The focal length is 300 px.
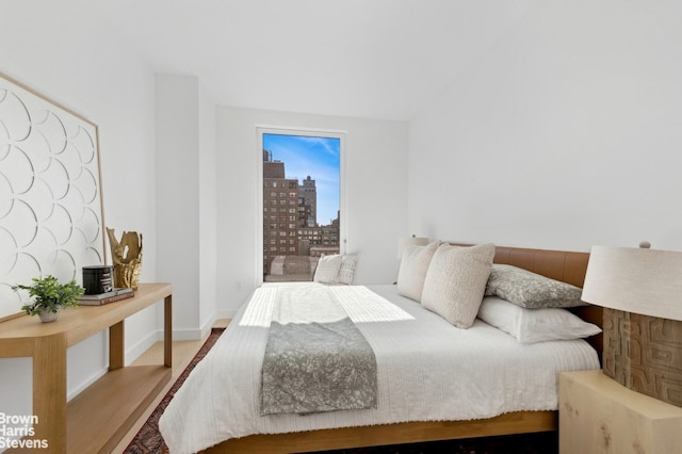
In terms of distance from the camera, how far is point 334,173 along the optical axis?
4379 mm

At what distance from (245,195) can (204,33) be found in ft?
6.42

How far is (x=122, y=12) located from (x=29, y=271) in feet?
6.32

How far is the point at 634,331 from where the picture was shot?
122cm

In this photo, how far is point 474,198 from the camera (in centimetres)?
278

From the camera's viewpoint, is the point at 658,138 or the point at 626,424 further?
the point at 658,138

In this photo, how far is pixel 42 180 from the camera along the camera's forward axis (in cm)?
165

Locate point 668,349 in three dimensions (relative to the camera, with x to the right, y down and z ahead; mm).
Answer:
(1222, 455, 1121)

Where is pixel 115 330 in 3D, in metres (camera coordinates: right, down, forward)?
(-1.73, 0.80, 2.31)

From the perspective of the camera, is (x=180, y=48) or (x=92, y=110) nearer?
(x=92, y=110)

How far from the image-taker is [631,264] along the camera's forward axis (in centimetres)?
113

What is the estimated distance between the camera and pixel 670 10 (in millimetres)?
1354

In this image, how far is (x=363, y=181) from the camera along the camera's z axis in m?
4.35

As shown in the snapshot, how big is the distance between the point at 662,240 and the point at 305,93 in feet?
10.7

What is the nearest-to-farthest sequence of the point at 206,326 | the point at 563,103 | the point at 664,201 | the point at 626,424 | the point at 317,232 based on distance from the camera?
the point at 626,424
the point at 664,201
the point at 563,103
the point at 206,326
the point at 317,232

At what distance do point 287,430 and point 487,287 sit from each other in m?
1.33

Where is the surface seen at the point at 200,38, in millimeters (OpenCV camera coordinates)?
(-1169, -1568, 2508)

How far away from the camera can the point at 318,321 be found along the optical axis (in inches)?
71.4

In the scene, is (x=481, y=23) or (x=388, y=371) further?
(x=481, y=23)

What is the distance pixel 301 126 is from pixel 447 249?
288 centimetres

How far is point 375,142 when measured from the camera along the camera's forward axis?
437cm

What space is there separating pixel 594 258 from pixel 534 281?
354mm

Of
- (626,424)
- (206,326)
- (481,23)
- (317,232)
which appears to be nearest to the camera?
(626,424)
